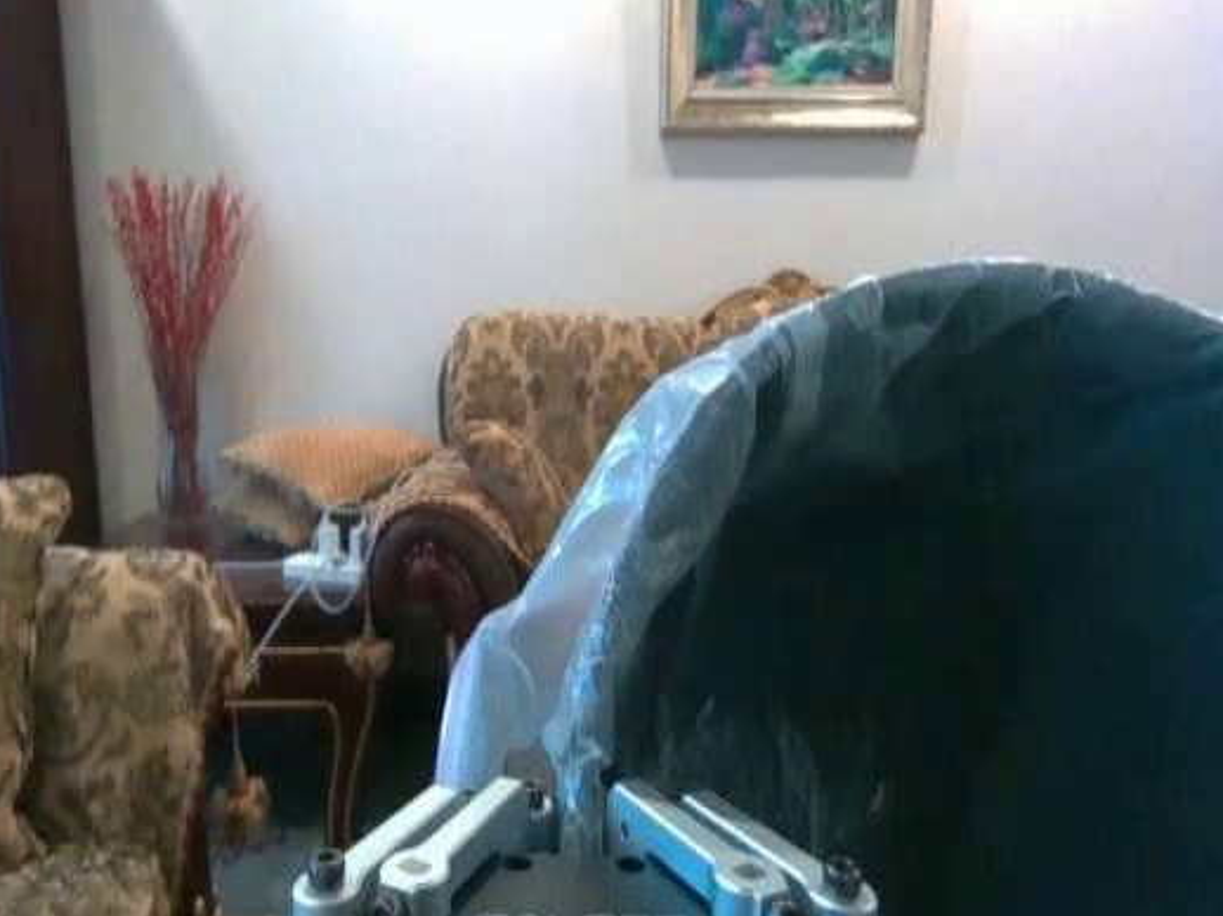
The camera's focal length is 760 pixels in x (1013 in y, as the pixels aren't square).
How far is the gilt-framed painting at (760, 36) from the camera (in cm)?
229.2
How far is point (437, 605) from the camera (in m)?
1.49
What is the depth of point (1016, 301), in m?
0.20
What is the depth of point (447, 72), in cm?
228.3
